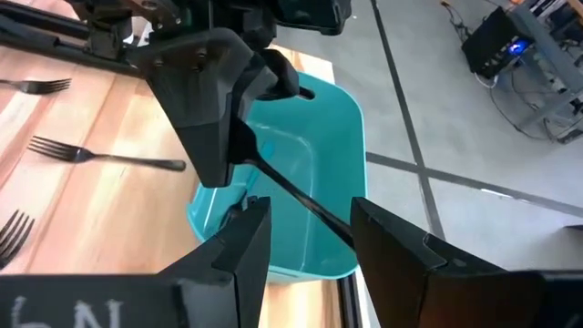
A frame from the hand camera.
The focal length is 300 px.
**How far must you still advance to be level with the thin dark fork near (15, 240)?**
Close to 15.9 centimetres.

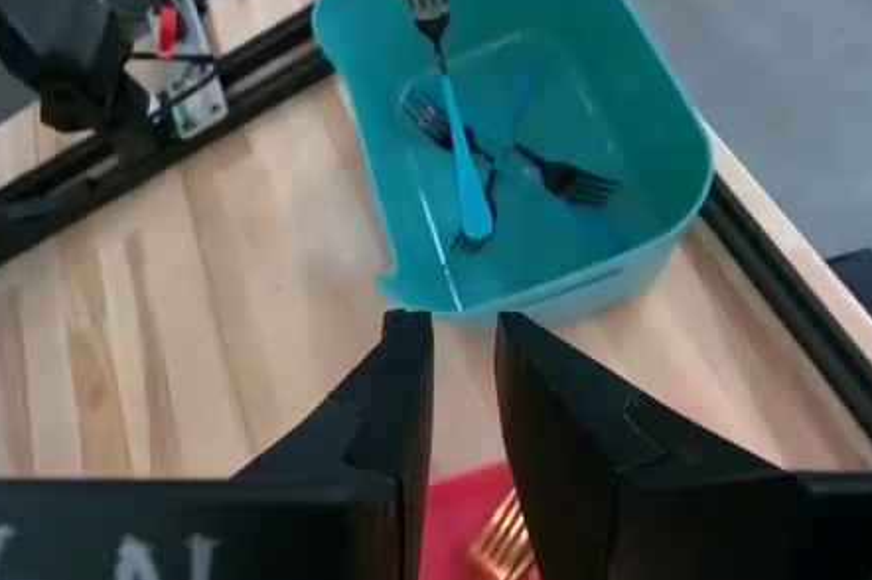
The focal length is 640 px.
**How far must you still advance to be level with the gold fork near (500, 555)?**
Close to 18.7 centimetres.

